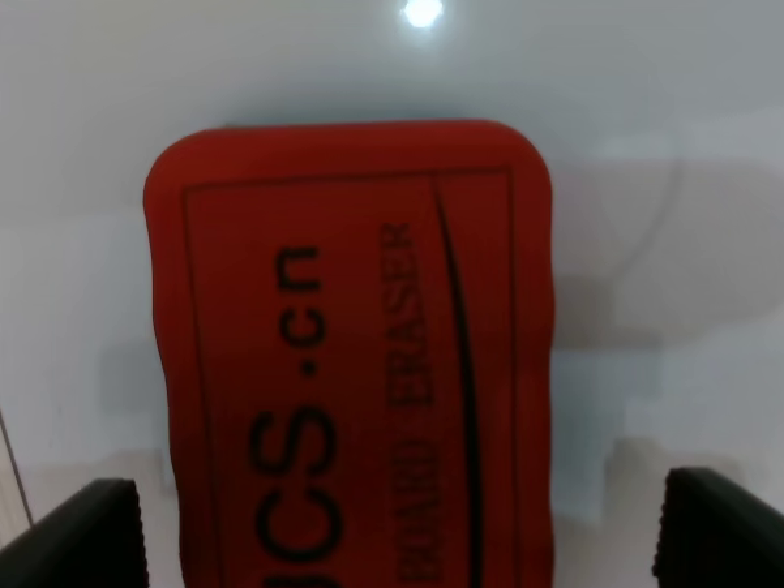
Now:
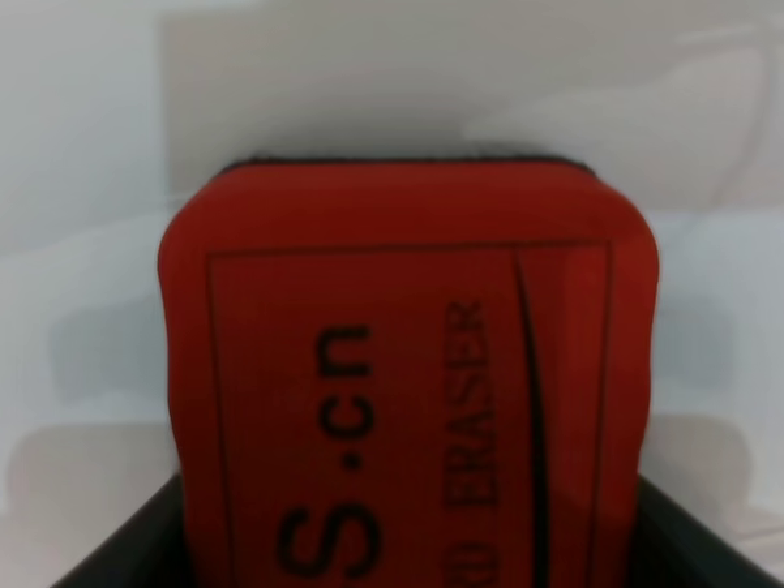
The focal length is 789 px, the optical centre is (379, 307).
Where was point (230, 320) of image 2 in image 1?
moved
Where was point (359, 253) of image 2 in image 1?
moved
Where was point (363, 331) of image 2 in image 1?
moved
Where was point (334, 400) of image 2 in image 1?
moved
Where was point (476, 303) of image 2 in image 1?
moved
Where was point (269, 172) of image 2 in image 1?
moved
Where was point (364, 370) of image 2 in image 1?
moved
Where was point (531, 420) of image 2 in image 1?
moved
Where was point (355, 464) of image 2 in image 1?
moved
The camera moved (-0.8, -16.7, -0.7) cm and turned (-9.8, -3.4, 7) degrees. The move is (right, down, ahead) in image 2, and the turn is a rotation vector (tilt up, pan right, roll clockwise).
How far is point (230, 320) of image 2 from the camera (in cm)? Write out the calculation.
In image 1: it moved, so can't triangulate
Depth ≈ 9.2 cm
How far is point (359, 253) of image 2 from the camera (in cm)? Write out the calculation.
In image 1: it moved, so can't triangulate
Depth ≈ 9.1 cm
